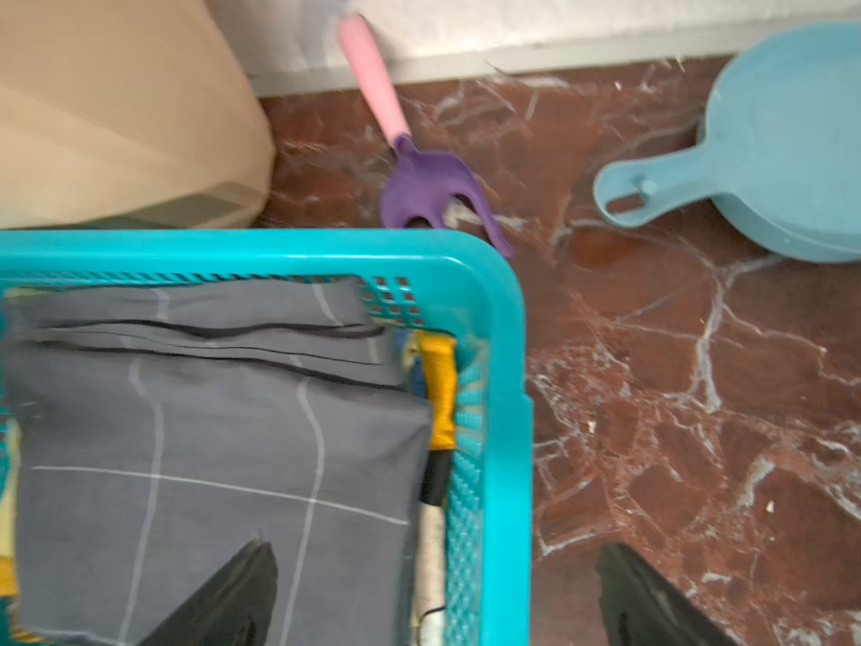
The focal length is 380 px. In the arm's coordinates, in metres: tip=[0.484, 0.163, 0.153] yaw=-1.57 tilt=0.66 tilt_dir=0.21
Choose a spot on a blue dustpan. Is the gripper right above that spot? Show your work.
Blue dustpan: pixel (820, 147)
Going straight down, the gripper lands at: (465, 498)
Error right in the picture ≈ 0.214 m
Error up in the picture ≈ 0.185 m
Picture right, in the arm's axes = (cos(yaw), sin(yaw)) = (cos(-1.57), sin(-1.57)) = (0.001, -1.000)
Picture up, in the arm's axes = (-sin(yaw), cos(yaw)) = (1.000, 0.001)
Move = error right * picture right + error up * picture up = 0.214 * (0.001, -1.000) + 0.185 * (1.000, 0.001) = (0.185, -0.214) m
Target = tip + move = (0.484, 0.163) + (0.185, -0.214) = (0.669, -0.051) m
Distance to move = sqrt(0.185^2 + (-0.214)^2) = 0.283 m
Lined up (within 0.02 m)? 0.283 >= 0.02, so no
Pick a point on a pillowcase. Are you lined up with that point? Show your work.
Pillowcase: pixel (200, 457)
Going straight down, the gripper lands at: (465, 498)
Error right in the picture ≈ -0.148 m
Error up in the picture ≈ 0.009 m
Picture right, in the arm's axes = (cos(yaw), sin(yaw)) = (cos(-1.57), sin(-1.57)) = (0.001, -1.000)
Picture up, in the arm's axes = (-sin(yaw), cos(yaw)) = (1.000, 0.001)
Move = error right * picture right + error up * picture up = -0.148 * (0.001, -1.000) + 0.009 * (1.000, 0.001) = (0.009, 0.148) m
Target = tip + move = (0.484, 0.163) + (0.009, 0.148) = (0.493, 0.311) m
Distance to move = sqrt(0.009^2 + 0.148^2) = 0.148 m
Lined up (within 0.02 m)? 0.148 >= 0.02, so no
